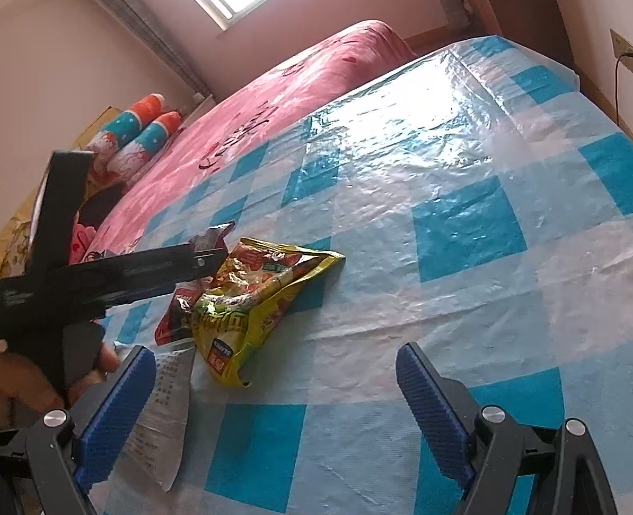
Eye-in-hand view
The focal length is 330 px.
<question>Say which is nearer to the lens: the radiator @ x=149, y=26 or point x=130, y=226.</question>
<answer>point x=130, y=226</answer>
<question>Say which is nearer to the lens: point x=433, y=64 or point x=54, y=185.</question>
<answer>point x=54, y=185</answer>
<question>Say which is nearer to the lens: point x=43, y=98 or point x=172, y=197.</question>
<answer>point x=172, y=197</answer>
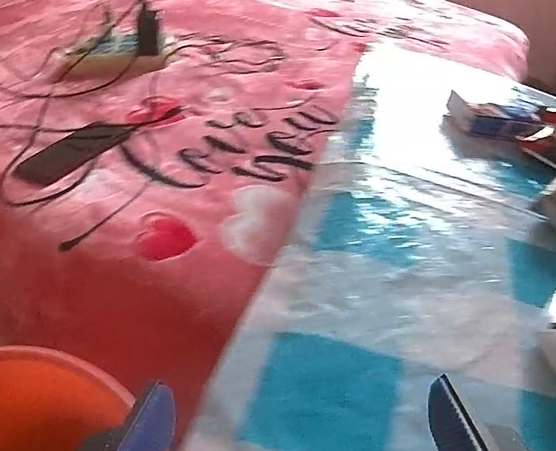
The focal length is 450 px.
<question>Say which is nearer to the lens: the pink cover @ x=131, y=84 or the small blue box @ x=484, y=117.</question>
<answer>the small blue box</answer>
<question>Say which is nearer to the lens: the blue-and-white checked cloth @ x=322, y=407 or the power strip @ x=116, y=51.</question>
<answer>the blue-and-white checked cloth</answer>
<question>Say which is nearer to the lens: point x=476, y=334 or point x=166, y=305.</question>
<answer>point x=476, y=334</answer>
